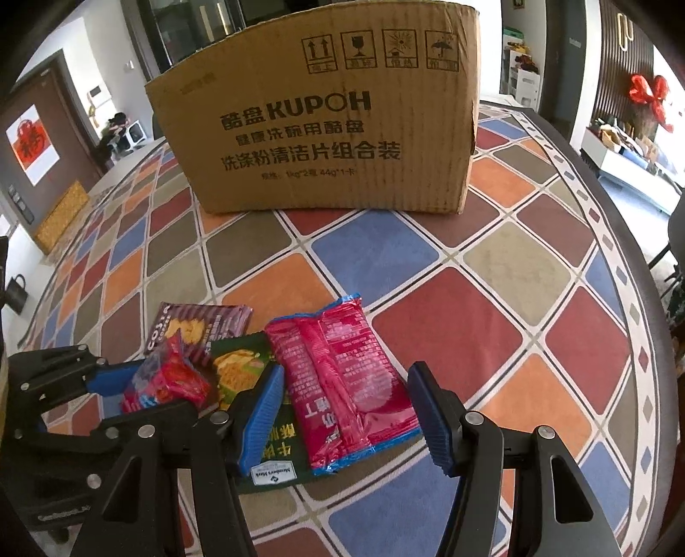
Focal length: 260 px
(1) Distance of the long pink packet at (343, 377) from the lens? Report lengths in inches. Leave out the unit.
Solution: 4.6
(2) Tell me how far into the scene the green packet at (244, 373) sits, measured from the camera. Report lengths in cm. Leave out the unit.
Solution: 12.3
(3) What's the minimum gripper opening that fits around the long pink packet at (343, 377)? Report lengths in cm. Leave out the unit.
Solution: 5.0
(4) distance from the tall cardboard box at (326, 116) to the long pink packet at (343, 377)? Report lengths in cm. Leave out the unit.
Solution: 14.5
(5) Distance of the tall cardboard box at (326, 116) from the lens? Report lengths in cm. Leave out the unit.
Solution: 13.1
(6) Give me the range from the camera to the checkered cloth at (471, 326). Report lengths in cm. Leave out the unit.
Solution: 13.5
